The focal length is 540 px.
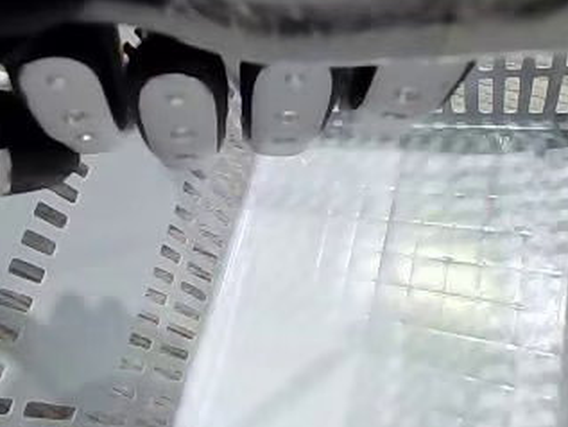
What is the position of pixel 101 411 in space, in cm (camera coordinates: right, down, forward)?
(-9.8, 10.7, 28.8)

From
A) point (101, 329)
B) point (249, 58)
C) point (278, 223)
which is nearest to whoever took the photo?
point (249, 58)

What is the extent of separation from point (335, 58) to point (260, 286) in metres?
0.32

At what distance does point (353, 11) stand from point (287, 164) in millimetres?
338

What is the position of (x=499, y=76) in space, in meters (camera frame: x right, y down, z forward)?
(0.118, -0.078, 0.325)

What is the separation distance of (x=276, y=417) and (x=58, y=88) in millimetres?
299

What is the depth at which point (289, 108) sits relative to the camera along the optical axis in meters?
0.09

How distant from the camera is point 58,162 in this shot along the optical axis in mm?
98

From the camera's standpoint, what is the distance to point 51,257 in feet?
0.80

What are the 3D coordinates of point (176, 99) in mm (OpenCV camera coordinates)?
(-17, -19, 86)

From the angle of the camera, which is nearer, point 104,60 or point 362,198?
point 104,60

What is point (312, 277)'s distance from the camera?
0.37m

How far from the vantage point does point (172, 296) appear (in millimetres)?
334

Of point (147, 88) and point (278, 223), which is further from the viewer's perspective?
point (278, 223)

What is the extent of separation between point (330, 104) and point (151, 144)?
0.108ft

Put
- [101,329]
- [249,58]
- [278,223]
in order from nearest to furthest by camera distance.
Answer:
1. [249,58]
2. [101,329]
3. [278,223]

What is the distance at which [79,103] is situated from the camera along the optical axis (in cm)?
8.4

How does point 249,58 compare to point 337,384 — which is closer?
point 249,58

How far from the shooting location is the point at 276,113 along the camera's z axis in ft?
0.30

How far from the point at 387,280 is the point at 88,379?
18.6cm

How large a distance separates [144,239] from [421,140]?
19.4 centimetres

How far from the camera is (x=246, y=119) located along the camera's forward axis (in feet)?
0.32

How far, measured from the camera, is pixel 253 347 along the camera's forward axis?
0.36m
